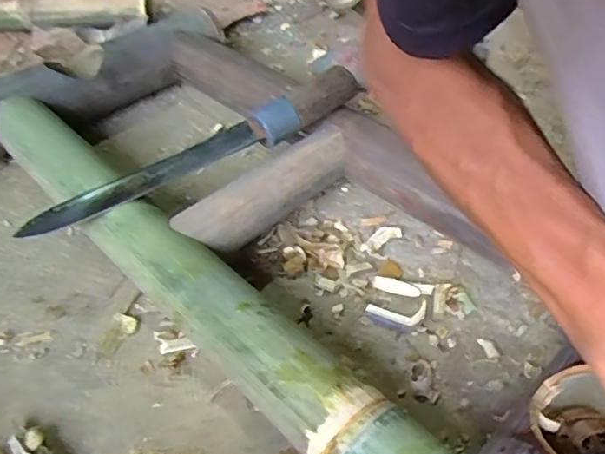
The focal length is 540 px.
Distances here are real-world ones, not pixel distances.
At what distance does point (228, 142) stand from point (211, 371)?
199 millimetres

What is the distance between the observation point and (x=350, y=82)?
513mm

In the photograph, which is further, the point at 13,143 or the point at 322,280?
the point at 13,143

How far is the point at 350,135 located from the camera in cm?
50.8

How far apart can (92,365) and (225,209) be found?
0.160m

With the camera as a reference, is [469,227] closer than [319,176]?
Yes

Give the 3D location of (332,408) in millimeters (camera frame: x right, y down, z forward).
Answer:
(18, 108, 323)

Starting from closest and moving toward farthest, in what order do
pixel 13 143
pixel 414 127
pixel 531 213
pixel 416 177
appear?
pixel 531 213 → pixel 414 127 → pixel 416 177 → pixel 13 143

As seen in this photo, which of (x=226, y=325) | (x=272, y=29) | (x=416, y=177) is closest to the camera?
(x=226, y=325)

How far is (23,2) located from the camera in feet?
2.711

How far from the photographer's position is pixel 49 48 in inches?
30.43

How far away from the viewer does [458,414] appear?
1.263 feet

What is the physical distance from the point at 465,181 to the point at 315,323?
0.729 ft

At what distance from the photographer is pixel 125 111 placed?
68.7 cm

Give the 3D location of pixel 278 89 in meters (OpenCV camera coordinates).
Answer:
(-0.026, -0.147, 0.576)

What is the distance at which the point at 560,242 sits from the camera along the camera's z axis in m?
0.229

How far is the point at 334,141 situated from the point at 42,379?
314 millimetres

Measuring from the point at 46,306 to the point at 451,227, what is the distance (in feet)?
1.160

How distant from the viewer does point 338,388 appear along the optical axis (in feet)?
1.089

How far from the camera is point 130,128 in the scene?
669mm

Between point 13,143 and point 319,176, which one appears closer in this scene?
point 319,176

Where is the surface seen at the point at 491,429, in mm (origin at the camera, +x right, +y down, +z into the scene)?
(133, 142, 376)

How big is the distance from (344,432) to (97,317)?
25.4cm
